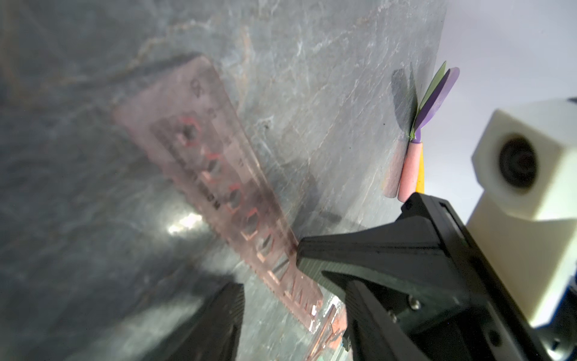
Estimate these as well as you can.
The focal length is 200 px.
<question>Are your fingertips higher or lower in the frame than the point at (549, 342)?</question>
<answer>higher</answer>
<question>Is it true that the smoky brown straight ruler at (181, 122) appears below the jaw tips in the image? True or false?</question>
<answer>false</answer>
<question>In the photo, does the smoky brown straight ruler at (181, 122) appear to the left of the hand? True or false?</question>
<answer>true</answer>
